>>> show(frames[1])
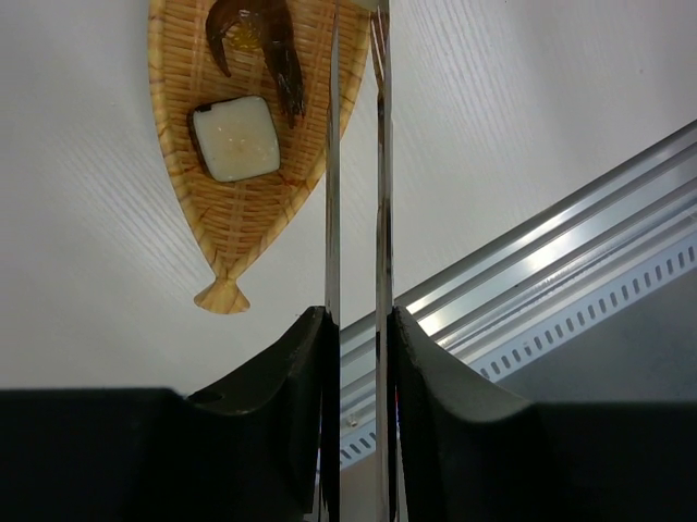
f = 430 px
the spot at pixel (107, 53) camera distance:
23 cm.
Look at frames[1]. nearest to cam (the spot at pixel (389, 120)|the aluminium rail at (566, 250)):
The spot at pixel (389, 120).
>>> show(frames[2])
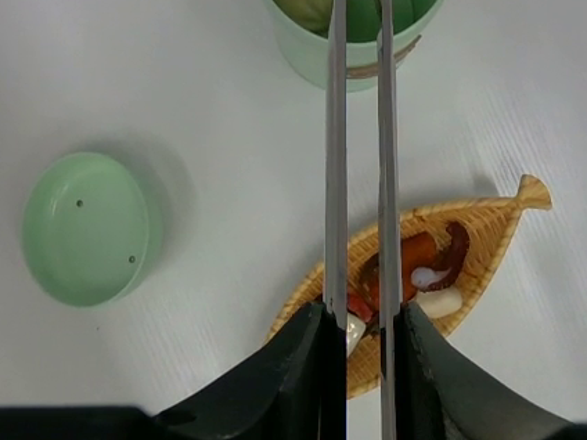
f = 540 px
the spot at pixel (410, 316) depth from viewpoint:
13 cm.
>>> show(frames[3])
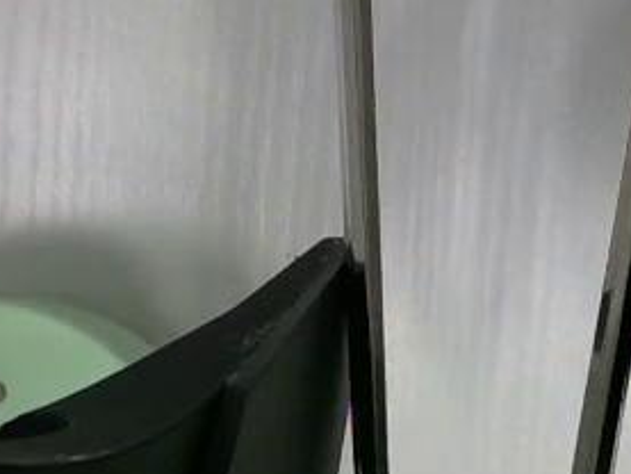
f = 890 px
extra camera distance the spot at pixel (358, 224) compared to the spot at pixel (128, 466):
15 cm.
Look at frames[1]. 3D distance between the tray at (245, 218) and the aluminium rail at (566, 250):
26 cm.
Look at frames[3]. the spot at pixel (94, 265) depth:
22 cm.
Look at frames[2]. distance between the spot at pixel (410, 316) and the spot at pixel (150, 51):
36 cm.
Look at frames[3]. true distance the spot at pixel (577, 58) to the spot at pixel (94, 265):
12 cm.
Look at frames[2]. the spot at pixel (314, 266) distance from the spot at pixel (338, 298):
27 cm.
